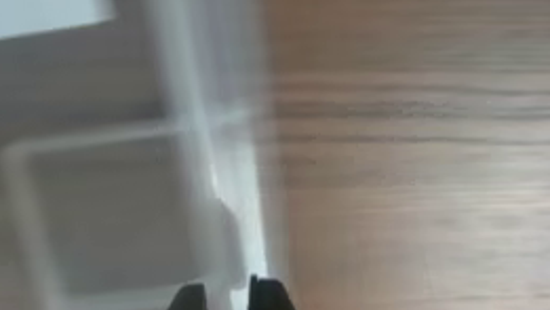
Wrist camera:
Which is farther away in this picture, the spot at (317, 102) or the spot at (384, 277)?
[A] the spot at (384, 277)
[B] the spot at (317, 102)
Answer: A
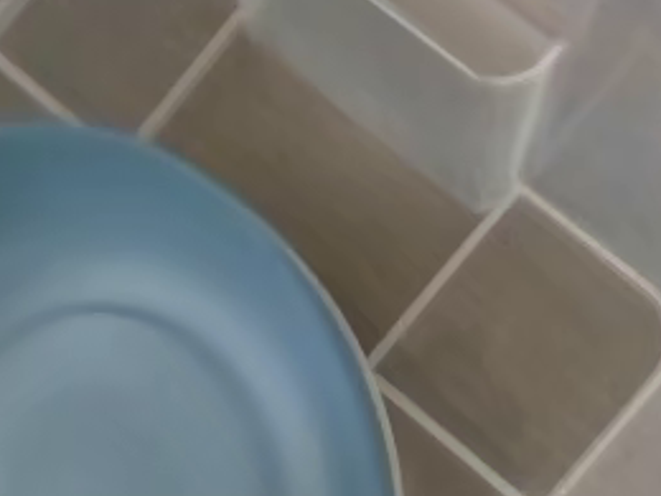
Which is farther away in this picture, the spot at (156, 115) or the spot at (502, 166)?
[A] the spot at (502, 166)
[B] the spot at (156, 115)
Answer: B
